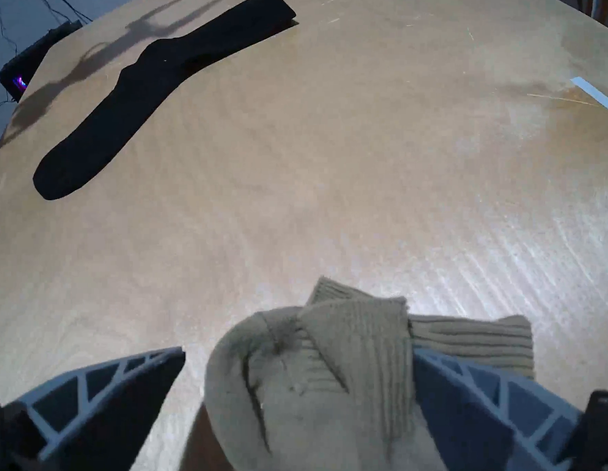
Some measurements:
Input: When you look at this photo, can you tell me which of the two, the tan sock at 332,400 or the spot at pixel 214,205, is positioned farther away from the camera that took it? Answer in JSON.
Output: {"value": "spot at pixel 214,205"}
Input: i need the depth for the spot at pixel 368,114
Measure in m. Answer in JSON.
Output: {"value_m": 0.207}
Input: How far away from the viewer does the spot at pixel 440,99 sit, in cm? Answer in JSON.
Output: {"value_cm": 20.2}
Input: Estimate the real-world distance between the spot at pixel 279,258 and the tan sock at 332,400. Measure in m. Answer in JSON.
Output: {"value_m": 0.070}
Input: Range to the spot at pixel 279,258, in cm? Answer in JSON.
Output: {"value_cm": 16.0}
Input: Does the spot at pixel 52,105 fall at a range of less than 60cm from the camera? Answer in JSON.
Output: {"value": true}
